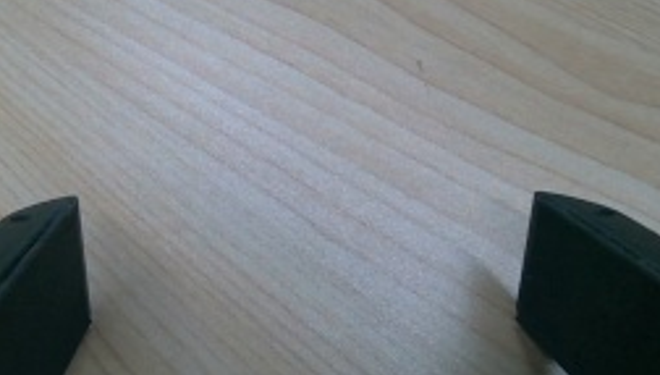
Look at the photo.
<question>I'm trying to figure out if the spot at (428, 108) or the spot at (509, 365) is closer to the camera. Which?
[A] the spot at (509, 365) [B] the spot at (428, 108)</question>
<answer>A</answer>
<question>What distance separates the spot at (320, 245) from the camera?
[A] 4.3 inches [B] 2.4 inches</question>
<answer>A</answer>
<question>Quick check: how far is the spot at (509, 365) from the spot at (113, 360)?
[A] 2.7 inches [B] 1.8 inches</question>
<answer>A</answer>
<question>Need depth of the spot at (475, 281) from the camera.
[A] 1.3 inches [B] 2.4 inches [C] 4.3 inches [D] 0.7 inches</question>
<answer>C</answer>
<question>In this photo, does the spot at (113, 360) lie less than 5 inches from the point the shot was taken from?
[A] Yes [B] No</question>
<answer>A</answer>
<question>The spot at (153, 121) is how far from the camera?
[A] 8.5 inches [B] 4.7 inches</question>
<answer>B</answer>
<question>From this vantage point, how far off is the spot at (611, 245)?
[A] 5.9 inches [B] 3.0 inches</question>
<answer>B</answer>
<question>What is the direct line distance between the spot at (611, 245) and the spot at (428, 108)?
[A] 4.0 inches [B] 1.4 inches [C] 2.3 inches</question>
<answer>C</answer>
